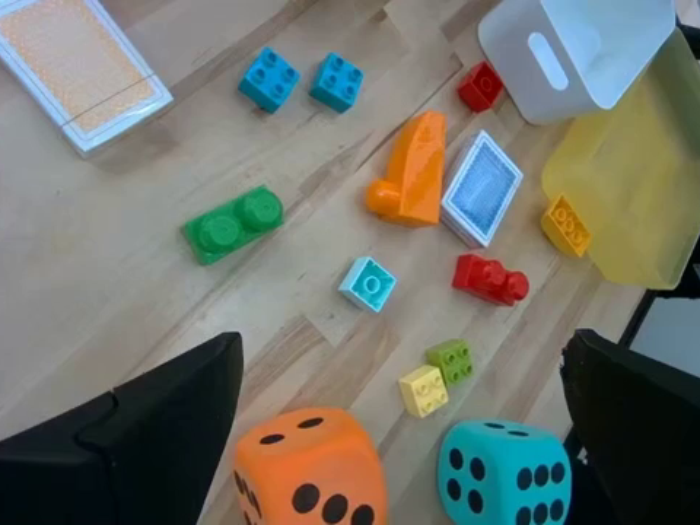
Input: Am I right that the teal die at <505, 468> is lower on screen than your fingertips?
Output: yes
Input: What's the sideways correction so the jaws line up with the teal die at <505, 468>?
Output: right by 0.100 m
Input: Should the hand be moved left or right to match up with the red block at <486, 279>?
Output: right
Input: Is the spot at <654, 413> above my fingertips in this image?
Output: no
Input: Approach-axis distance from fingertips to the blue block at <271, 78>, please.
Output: 0.267 m
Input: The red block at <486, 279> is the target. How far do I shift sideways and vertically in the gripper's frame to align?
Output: right by 0.100 m, down by 0.096 m
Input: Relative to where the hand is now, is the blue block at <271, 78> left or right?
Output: left
